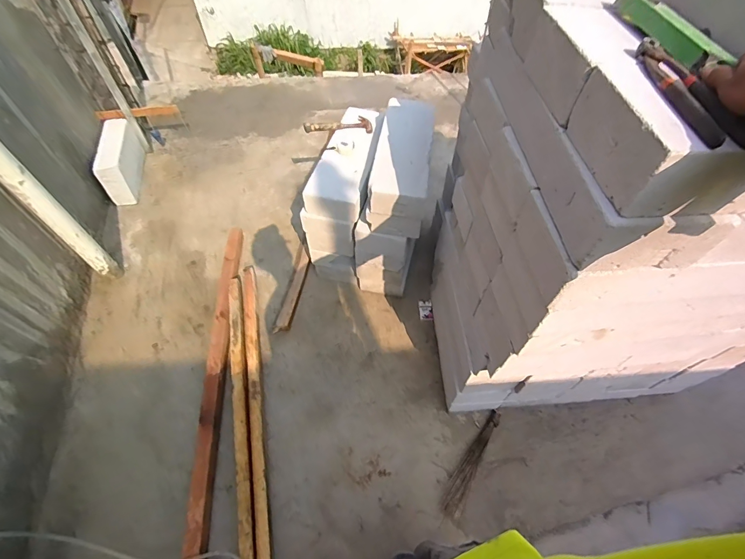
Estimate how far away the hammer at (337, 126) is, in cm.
154.0
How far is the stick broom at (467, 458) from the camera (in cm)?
129.0
